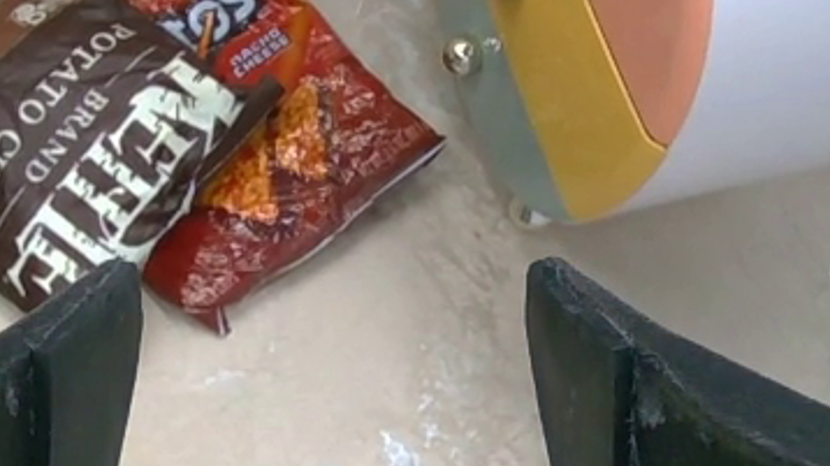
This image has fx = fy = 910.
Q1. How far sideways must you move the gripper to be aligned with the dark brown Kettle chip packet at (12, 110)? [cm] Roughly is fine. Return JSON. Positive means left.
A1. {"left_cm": 16}

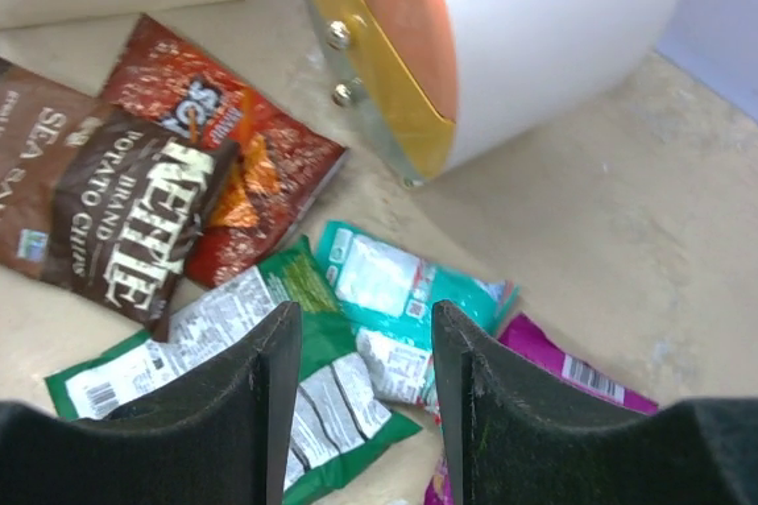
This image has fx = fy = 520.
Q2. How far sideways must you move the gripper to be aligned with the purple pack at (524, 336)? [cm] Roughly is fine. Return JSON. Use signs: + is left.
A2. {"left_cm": -12}

